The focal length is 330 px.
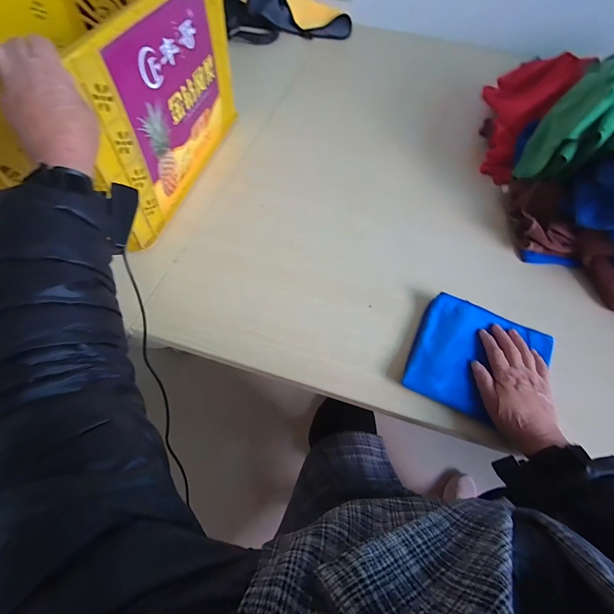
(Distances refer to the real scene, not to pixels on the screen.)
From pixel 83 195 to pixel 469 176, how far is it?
0.758 meters

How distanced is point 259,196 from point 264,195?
0.037 feet

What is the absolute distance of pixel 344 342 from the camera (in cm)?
51.7

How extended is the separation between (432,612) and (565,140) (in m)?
0.705

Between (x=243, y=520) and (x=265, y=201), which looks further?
(x=243, y=520)

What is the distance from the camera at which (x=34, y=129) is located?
314 mm

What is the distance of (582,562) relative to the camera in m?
0.226

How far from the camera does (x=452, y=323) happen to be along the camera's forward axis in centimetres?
50.0

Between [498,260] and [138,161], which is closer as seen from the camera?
[138,161]

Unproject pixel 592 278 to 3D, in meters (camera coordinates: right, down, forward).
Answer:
(0.498, -0.049, 0.581)

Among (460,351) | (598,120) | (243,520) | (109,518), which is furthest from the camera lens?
(243,520)

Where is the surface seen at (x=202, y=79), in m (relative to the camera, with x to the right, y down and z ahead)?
(-0.194, -0.422, 0.617)

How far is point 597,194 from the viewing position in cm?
53.6

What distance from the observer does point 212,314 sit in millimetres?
522

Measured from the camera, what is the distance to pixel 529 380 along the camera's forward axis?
0.434 metres

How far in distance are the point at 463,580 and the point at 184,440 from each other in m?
0.989

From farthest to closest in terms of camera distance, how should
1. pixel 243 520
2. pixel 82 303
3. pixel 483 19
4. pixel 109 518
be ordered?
pixel 483 19 → pixel 243 520 → pixel 82 303 → pixel 109 518

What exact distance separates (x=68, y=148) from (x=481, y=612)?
46.2 centimetres

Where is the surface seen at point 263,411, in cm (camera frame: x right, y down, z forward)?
(-15.1, 36.1, 114.9)

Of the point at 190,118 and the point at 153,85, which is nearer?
the point at 153,85

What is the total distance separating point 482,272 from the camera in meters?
0.641

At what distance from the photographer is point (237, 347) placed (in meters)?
0.490

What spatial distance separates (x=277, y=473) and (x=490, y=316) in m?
0.895
